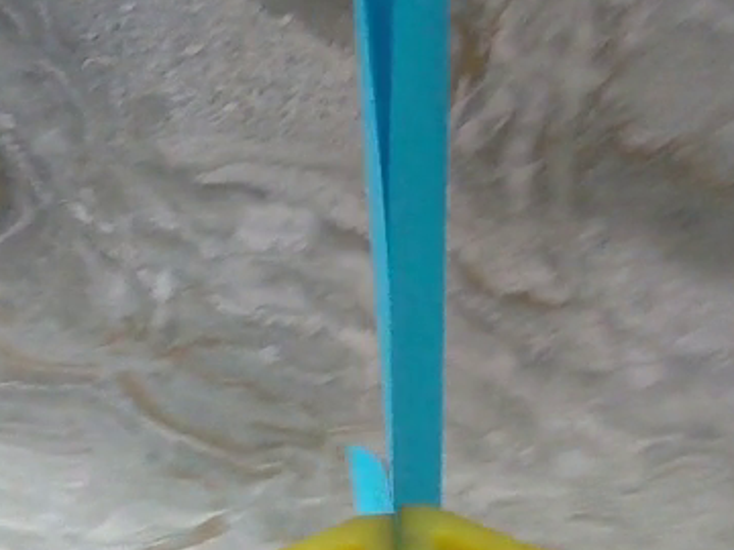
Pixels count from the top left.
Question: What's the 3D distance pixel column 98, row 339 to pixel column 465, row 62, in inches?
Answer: 5.5 inches

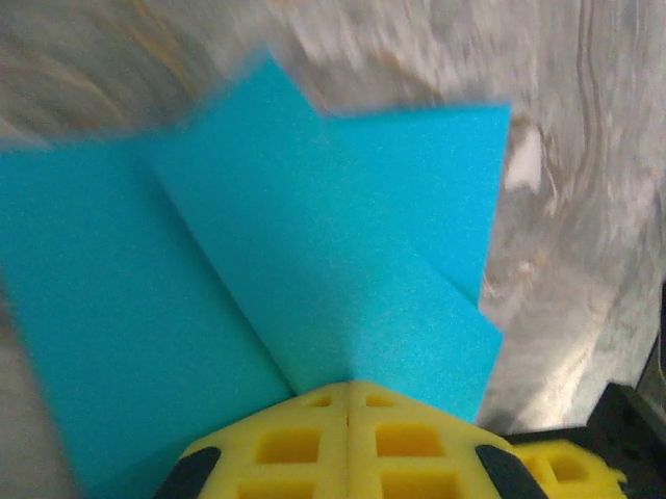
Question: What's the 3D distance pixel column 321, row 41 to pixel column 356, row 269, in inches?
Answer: 1.5 inches

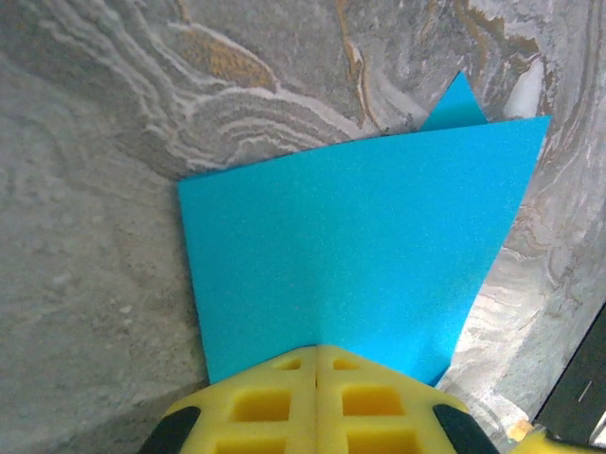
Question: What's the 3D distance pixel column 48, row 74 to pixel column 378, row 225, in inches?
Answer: 2.6 inches

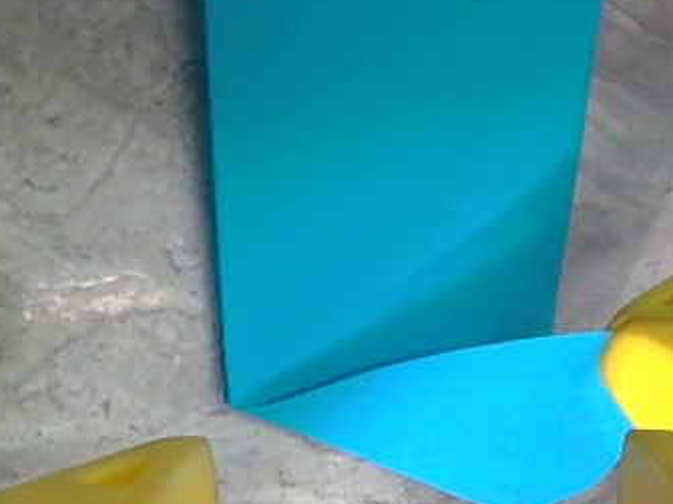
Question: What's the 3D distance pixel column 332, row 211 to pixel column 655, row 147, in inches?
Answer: 5.3 inches

